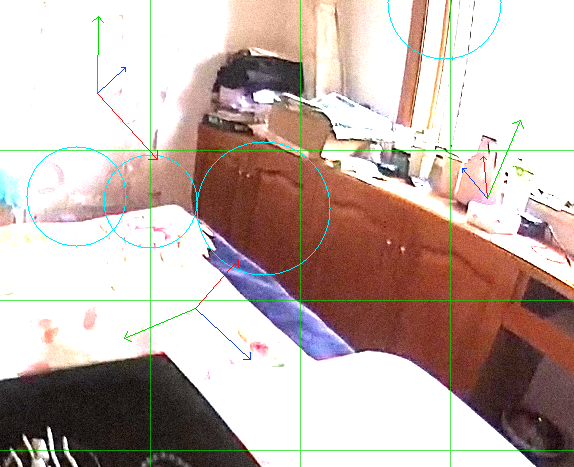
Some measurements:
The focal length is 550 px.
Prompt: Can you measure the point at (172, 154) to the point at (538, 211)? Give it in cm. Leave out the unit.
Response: 146

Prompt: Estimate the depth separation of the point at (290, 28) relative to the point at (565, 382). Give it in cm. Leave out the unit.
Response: 80

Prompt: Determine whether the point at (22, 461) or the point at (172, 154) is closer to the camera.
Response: point at (22, 461)

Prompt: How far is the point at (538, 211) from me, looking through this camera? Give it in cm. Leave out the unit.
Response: 162

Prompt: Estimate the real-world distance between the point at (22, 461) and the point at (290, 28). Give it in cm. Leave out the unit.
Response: 233

